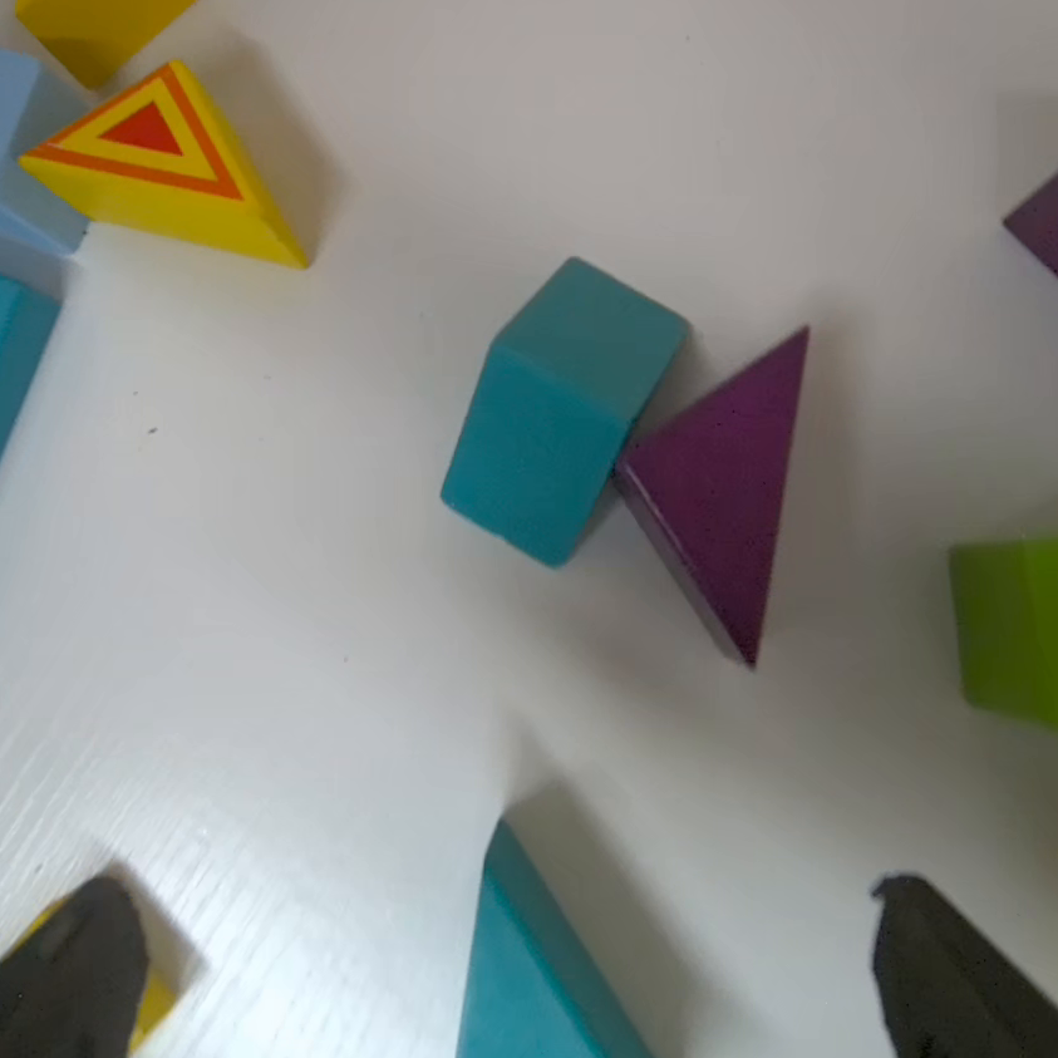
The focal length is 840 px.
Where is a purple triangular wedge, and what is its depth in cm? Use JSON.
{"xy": [704, 470], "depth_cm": 15.0}
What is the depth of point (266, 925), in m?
0.169
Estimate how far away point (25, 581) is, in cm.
18.4
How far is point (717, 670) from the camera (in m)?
0.170
